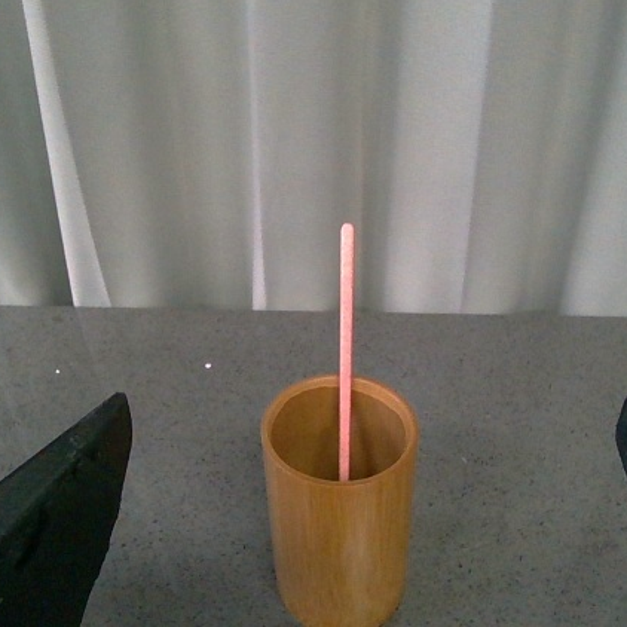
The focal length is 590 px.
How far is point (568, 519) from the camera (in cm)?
41.5
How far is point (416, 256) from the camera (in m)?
0.62
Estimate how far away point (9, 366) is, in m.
0.57
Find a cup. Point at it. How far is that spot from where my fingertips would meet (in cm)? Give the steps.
Where the fingertips would meet: pixel (361, 411), depth ≈ 10.0 cm
Cup: pixel (338, 534), depth ≈ 29.7 cm
Forward = object depth − fingertip depth = 29.7 − 10.0 = 19.7 cm
Right of the fingertips ≈ 0.4 cm
Down from the fingertips ≈ 10.6 cm
Straight-line distance = √(forward² + right² + down²) = √(19.7² + 0.4² + 10.6²) = 22.4 cm
